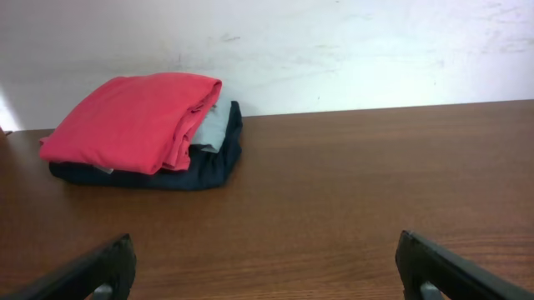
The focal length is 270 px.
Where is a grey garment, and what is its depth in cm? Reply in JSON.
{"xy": [210, 133], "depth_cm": 40.0}
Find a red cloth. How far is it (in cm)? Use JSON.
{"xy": [127, 130], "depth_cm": 38.0}
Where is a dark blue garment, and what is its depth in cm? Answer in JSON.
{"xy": [206, 175], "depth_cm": 38.7}
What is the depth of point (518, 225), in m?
0.312
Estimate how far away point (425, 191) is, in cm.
37.2
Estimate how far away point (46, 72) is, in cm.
56.4
